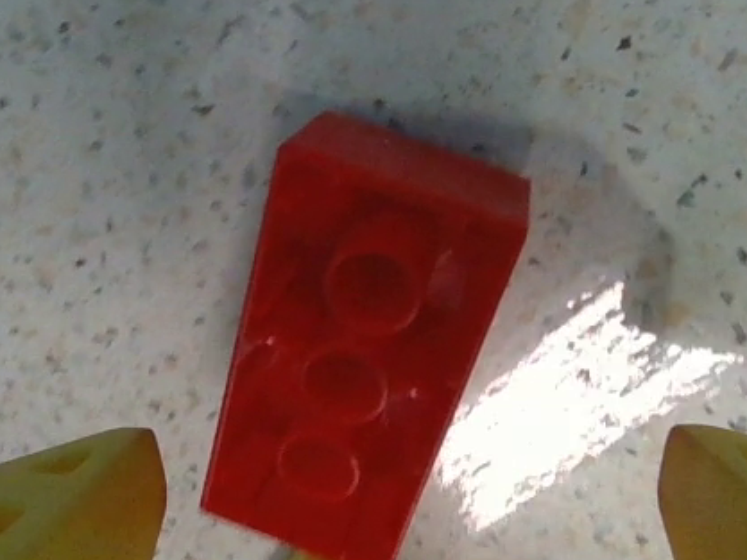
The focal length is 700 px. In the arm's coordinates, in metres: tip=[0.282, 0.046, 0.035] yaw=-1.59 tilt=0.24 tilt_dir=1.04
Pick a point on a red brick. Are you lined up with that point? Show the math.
Red brick: at (360, 340)
Where the gripper would land: (418, 437)
Error right in the picture ≈ -0.008 m
Error up in the picture ≈ 0.014 m
Picture right, in the arm's axes = (cos(yaw), sin(yaw)) = (cos(-1.59), sin(-1.59)) = (-0.019, -1.000)
Picture up, in the arm's axes = (-sin(yaw), cos(yaw)) = (1.000, -0.019)
Move = error right × picture right + error up × picture up = -0.008 × (-0.019, -1.000) + 0.014 × (1.000, -0.019) = (0.014, 0.008) m
New position = tip + move = (0.282, 0.046) + (0.014, 0.008) = (0.296, 0.054) m
Length of the move = √(0.014² + 0.008²) = 0.016 m
Lined up (within 0.02 m)? 0.016 < 0.02, so yes
